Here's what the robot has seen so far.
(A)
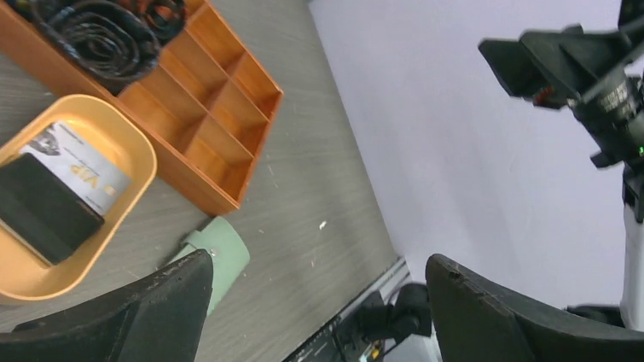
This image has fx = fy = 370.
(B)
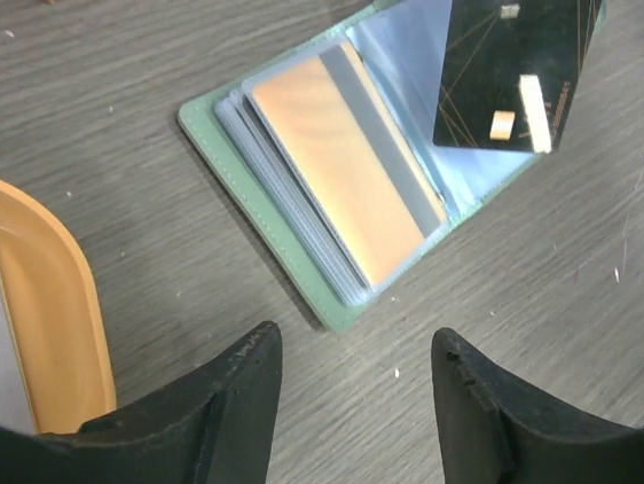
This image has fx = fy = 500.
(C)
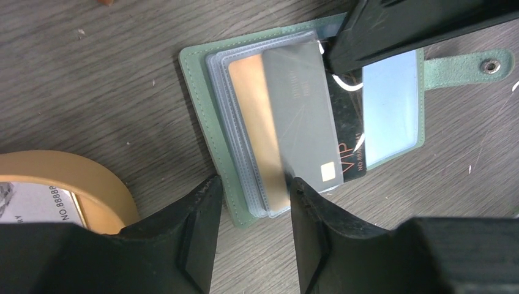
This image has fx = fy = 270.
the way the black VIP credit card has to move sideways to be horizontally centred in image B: left.
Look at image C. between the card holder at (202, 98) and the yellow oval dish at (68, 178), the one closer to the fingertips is the card holder.
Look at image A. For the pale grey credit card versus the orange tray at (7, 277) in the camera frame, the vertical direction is up.
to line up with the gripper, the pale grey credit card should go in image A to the right.
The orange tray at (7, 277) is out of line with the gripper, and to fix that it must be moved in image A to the right.
